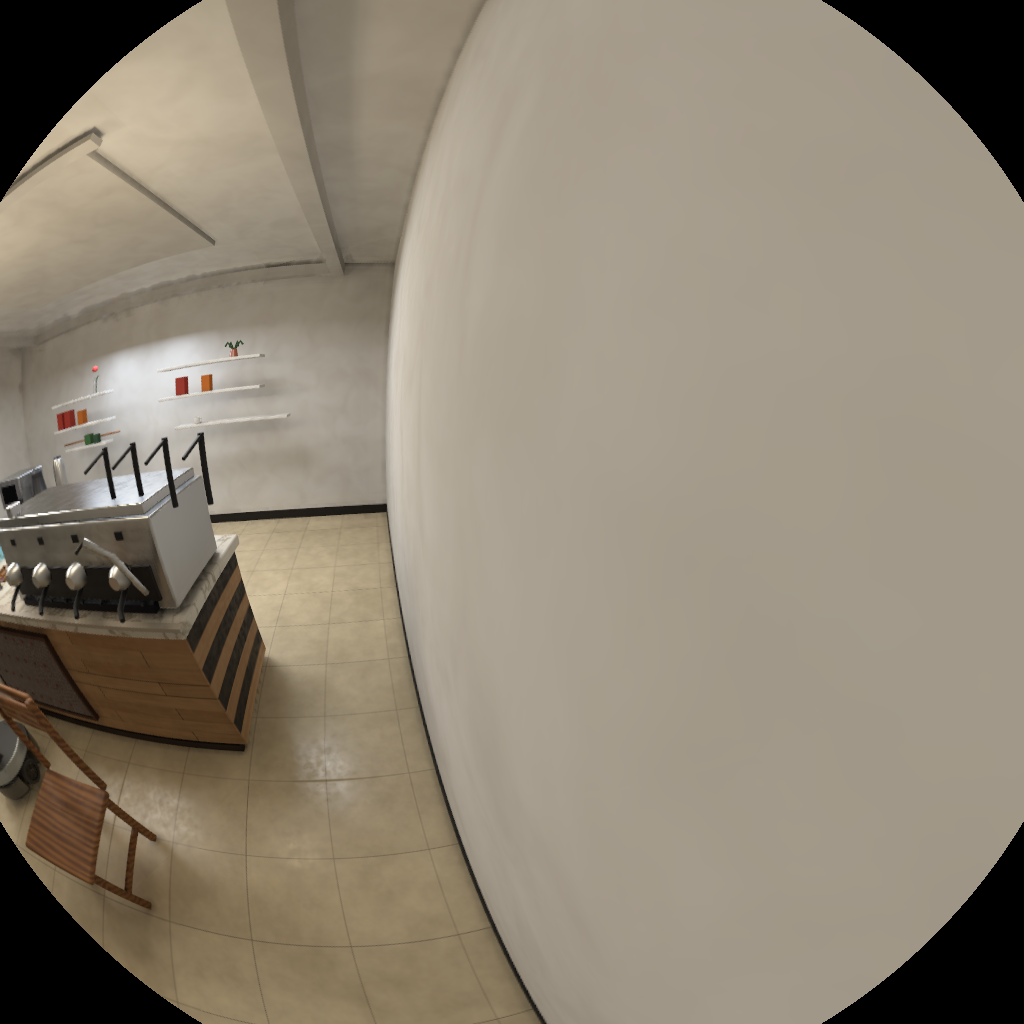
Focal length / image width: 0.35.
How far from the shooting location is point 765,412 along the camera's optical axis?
3.45 inches

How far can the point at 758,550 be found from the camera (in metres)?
0.094

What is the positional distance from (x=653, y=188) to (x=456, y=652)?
0.625 m

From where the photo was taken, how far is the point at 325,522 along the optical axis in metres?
4.117

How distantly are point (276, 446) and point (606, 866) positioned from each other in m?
4.781

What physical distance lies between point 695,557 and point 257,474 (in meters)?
4.934

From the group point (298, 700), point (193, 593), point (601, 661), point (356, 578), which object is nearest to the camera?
point (601, 661)

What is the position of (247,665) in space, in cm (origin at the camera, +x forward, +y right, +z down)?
(160.7, -157.6, 91.4)

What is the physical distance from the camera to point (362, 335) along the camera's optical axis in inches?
144.32

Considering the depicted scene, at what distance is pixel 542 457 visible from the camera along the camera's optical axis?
234mm

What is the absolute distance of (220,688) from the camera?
1.203m

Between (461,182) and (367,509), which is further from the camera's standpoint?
(367,509)

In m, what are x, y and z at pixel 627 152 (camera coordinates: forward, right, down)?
(0.110, 0.058, -0.182)

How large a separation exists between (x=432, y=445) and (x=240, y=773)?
2.042 meters

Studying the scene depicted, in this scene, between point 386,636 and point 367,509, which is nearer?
point 386,636

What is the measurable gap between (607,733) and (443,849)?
1.700m

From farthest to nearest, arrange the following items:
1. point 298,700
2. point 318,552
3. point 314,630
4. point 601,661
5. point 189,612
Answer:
point 318,552 > point 314,630 > point 298,700 > point 189,612 > point 601,661

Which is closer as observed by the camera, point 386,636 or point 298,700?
point 298,700

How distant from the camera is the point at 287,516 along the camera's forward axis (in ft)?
13.441

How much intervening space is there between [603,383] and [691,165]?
0.377ft

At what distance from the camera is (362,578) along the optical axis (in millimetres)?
3108

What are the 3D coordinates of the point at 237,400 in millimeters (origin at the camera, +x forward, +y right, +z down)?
(3342, -3328, -1352)

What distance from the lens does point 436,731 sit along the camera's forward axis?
1163 mm
